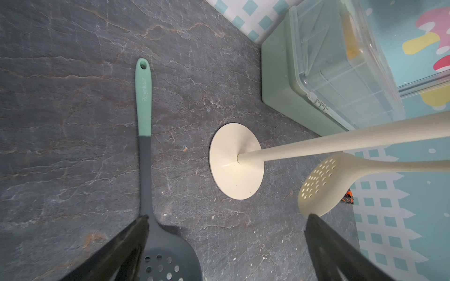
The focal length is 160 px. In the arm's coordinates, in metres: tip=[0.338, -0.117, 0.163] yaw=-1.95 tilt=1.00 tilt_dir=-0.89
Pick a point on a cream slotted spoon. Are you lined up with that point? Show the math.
Cream slotted spoon: at (325, 186)
Going straight down, the gripper lands at: (158, 210)
Gap right in the image ≈ 0.145 m
Gap up in the image ≈ 0.026 m
Image right, in the arm's axes = (cos(yaw), sin(yaw)) = (cos(-1.95), sin(-1.95)) = (-0.370, -0.929)
Image up, in the arm's axes = (-sin(yaw), cos(yaw)) = (0.929, -0.370)
Move = gap right × image right + gap up × image up = 0.145 × (-0.370, -0.929) + 0.026 × (0.929, -0.370) = (-0.029, -0.144) m
Goal = tip + move = (0.338, -0.117) + (-0.029, -0.144) = (0.309, -0.261) m
Distance to move = √((-0.029)² + (-0.144)²) = 0.147 m
Lined up (within 0.02 m)? 0.147 ≥ 0.02, so no
